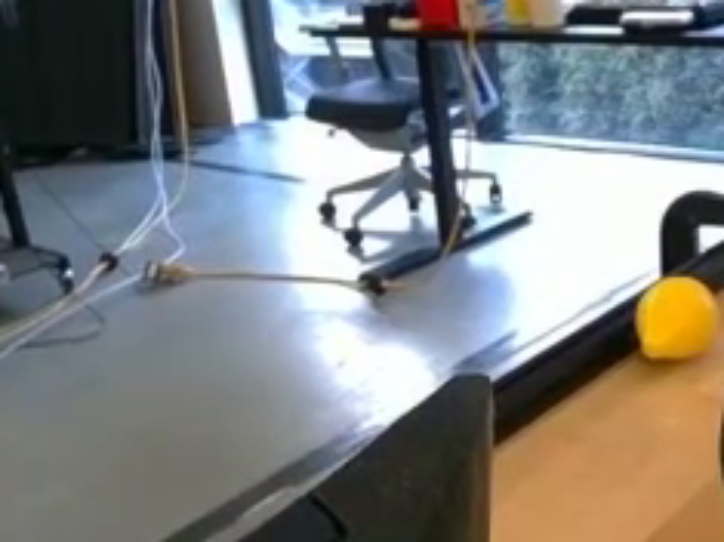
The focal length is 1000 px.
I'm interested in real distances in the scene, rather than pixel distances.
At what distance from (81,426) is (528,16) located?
1264 millimetres

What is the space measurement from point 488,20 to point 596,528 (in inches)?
75.12

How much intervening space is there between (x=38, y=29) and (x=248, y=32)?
829mm

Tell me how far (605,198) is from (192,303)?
1303mm

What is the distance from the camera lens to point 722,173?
10.425 ft

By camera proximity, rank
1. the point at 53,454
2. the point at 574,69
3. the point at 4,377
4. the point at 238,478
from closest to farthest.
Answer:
1. the point at 238,478
2. the point at 53,454
3. the point at 4,377
4. the point at 574,69

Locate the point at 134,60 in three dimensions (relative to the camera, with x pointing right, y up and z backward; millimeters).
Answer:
(-856, 815, -4011)

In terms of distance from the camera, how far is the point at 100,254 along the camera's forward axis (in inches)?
125.29

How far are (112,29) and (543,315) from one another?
238.6 cm

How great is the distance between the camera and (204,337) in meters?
2.489

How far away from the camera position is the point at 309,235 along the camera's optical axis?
312.9cm

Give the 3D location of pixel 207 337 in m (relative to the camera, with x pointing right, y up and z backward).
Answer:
(-0.356, -0.158, -2.486)

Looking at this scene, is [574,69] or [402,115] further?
[574,69]

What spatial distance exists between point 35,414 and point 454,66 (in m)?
1.361

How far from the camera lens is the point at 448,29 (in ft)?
7.375

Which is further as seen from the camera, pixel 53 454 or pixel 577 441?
pixel 53 454

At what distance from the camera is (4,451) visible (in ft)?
6.873

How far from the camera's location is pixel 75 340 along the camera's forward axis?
101.40 inches

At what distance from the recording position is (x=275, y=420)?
204.8 cm

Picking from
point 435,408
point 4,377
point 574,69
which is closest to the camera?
point 435,408

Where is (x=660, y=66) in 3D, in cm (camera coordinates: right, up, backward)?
(105.0, 72.0, -337.6)

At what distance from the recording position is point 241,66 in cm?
437.4

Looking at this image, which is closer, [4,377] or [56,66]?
[4,377]
